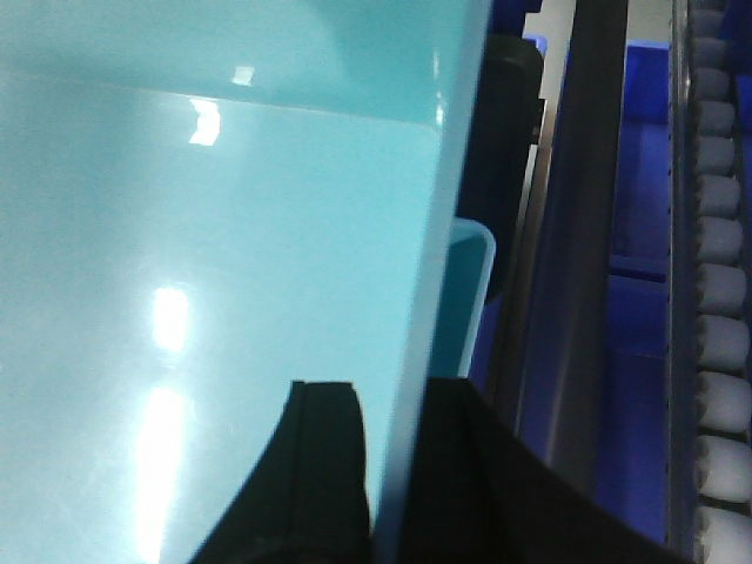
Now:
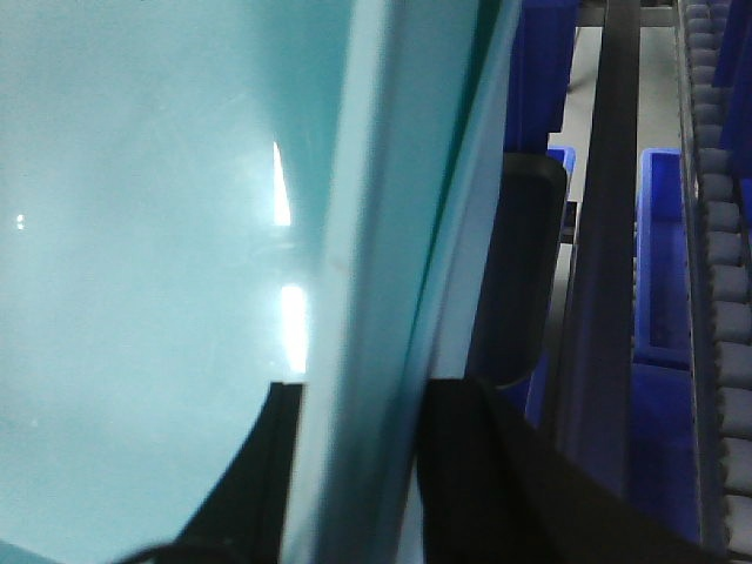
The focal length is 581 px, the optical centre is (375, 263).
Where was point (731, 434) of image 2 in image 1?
[710, 367]
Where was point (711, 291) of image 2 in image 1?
[697, 205]
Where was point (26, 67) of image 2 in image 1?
out of view
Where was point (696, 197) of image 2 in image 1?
[686, 96]
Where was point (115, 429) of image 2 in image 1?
out of view
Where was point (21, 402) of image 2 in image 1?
out of view
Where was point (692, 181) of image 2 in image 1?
[683, 77]
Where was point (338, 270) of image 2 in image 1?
moved
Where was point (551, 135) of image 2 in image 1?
[528, 17]
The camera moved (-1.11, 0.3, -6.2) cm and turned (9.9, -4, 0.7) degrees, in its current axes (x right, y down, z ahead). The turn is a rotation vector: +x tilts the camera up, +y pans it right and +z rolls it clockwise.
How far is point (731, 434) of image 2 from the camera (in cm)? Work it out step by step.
Match in image 1: (710, 367)
Lens distortion: small
Without the rotation = (710, 367) rotated by (-9.9, 4, -0.7) degrees = (787, 478)
Parallax in x = 787 - 731 = 56 px
Pixels from centre = 787 - 375 = 412 px
Depth = (focal length * move right - pixels from centre * move ahead) / parallax = (581 * (-1.11) - 412 * (-6.2)) / 56 = (-644.91 - (-2554.4)) / 56 = 1909.49 / 56 = 34.1 cm
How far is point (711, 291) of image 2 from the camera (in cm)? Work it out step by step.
Match in image 1: (697, 205)
Lens distortion: small
Without the rotation = (697, 205) rotated by (-9.9, 4, -0.7) degrees = (751, 301)
Parallax in x = 751 - 711 = 40 px
Pixels from centre = 751 - 375 = 376 px
Depth = (focal length * move right - pixels from centre * move ahead) / parallax = (581 * (-1.11) - 376 * (-6.2)) / 40 = (-644.91 - (-2331.2)) / 40 = 1686.29 / 40 = 42.2 cm
